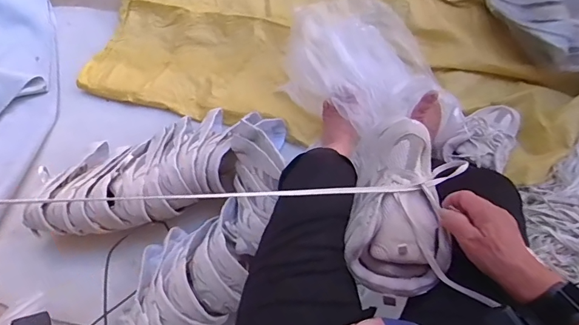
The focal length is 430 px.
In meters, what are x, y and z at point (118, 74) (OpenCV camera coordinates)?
(-0.437, -0.223, 1.085)

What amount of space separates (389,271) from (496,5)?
94.4cm

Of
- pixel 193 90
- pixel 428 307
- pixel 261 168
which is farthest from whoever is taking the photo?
pixel 193 90

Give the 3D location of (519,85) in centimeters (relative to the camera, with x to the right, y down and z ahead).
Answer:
(58.1, -19.5, 111.0)

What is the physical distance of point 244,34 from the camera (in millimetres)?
1134

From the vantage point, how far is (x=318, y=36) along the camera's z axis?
1.012 metres

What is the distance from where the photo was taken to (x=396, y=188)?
56.3 cm

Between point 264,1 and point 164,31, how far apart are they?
292 millimetres

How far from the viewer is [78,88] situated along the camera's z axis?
108.3 centimetres

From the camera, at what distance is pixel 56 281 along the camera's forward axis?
98.9 centimetres

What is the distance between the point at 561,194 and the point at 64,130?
1.166m

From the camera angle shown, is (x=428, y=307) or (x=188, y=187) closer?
(x=428, y=307)

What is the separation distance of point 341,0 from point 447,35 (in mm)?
299

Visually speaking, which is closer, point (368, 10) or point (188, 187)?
point (188, 187)

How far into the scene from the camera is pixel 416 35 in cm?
117.6

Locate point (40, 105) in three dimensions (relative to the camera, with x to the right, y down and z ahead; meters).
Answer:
(-0.631, -0.145, 1.075)

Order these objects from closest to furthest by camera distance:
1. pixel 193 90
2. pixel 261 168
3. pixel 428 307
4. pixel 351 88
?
1. pixel 428 307
2. pixel 261 168
3. pixel 351 88
4. pixel 193 90

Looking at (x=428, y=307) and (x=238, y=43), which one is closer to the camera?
(x=428, y=307)

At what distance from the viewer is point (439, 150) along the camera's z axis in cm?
97.3

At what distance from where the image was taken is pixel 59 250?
1.002 m

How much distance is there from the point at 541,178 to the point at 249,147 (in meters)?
0.685

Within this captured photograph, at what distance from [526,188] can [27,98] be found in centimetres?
122.7

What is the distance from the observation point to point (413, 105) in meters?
1.003
